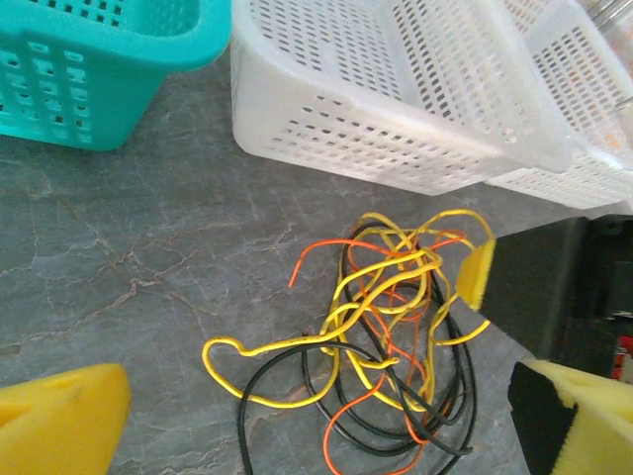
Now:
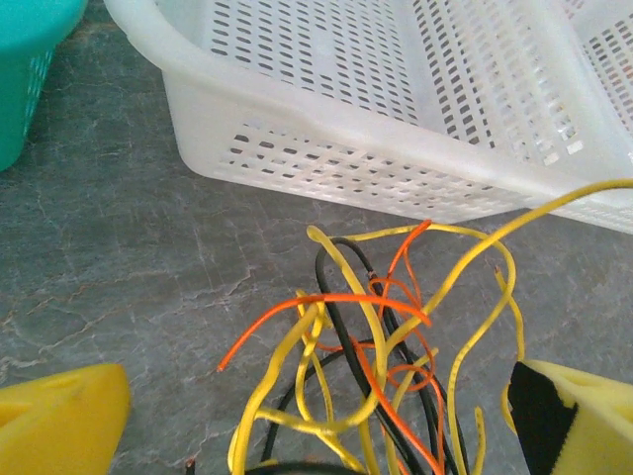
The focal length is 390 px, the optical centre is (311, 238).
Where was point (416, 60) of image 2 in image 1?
[402, 67]
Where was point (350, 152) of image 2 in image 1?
[372, 131]
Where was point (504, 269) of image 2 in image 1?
[483, 234]
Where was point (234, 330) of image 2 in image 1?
[284, 267]
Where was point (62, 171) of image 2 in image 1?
[151, 150]
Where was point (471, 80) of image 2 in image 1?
[447, 83]
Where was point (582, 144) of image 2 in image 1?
[533, 129]
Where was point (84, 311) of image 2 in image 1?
[180, 249]
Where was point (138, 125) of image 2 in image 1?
[199, 116]
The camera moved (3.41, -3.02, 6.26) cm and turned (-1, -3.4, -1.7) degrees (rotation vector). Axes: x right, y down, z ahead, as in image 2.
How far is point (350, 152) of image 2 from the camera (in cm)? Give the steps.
Same point in image 1: (372, 131)
Lens distortion: small
With the camera's turn undone = (372, 131) rotated by (1, 3.4, 1.7) degrees = (400, 125)
Shift in x = 400 - 350 = 50 px
Pixels from centre = 400 - 311 = 89 px
Depth = (focal length × move right - pixels from centre × move ahead) / shift = (390 × 3.41 - 89 × 6.26) / 50 = (1329.9 - 557.14) / 50 = 772.76 / 50 = 15.5 cm
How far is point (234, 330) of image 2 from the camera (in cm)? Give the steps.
Same point in image 1: (284, 267)
Lens distortion: small
With the camera's turn undone = (284, 267) rotated by (1, 3.4, 1.7) degrees = (306, 260)
Shift in x = 306 - 234 = 72 px
Pixels from centre = 306 - 311 = -5 px
Depth = (focal length × move right - pixels from centre × move ahead) / shift = (390 × 3.41 - (-5) × 6.26) / 72 = (1329.9 - (-31.3)) / 72 = 1361.2 / 72 = 18.9 cm
